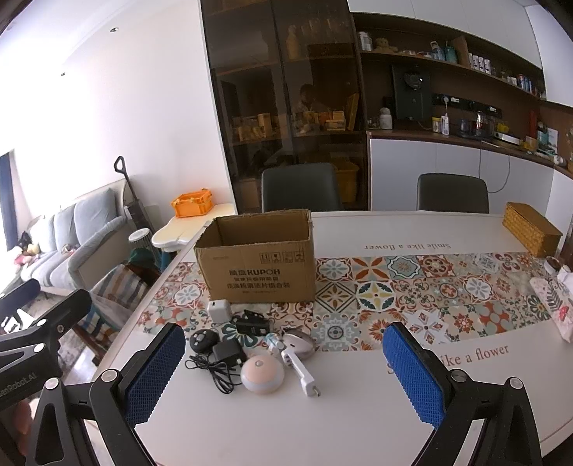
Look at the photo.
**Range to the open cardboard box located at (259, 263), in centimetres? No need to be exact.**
Looks like 45cm.

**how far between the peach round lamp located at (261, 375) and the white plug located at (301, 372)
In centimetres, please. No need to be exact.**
7cm

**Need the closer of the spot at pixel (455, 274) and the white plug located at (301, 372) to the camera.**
Should be the white plug located at (301, 372).

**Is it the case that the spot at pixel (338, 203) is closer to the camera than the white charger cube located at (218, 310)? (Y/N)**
N

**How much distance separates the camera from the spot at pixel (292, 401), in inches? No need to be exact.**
I'd say 12in.

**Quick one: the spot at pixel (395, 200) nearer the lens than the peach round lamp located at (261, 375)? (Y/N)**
N

